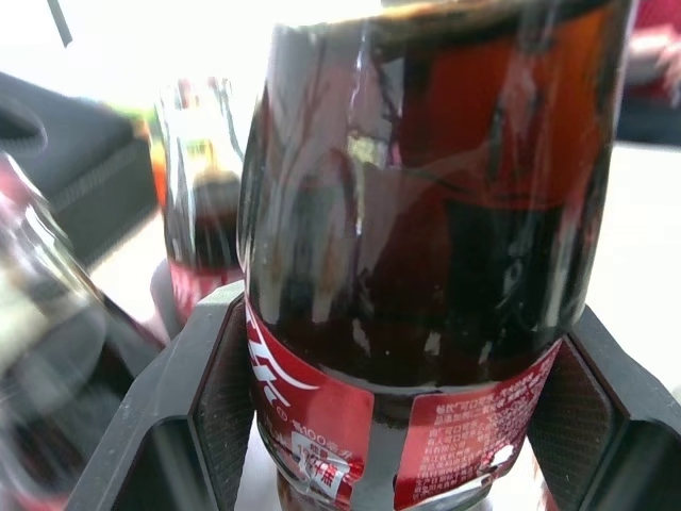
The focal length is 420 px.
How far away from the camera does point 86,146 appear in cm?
31.3

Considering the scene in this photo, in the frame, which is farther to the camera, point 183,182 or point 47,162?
point 47,162

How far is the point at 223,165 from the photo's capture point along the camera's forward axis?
155 mm

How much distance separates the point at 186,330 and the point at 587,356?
0.07m

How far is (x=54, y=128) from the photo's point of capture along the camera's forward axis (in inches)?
12.24

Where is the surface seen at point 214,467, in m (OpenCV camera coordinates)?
(-0.019, 0.033, 0.064)

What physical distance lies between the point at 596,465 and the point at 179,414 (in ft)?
0.20

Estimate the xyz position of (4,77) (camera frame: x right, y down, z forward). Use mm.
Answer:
(-273, -146, 336)

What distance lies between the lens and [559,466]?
6.9 centimetres

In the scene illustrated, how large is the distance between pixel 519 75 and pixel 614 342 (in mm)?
46

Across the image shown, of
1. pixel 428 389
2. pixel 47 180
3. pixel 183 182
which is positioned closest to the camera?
pixel 428 389

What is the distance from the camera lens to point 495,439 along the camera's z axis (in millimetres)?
64

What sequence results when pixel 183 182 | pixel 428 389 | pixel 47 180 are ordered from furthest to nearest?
pixel 47 180 > pixel 183 182 > pixel 428 389

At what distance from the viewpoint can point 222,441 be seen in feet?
0.22

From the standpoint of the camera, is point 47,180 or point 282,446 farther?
point 47,180

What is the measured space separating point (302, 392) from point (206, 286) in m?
0.12

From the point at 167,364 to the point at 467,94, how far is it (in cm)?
5.8

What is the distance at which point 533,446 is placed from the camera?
0.08m

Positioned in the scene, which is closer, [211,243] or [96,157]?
[211,243]

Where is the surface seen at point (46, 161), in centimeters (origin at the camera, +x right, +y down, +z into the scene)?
(-20.8, -6.7, 29.2)

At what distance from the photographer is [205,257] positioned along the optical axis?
0.533ft

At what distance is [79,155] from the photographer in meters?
0.31
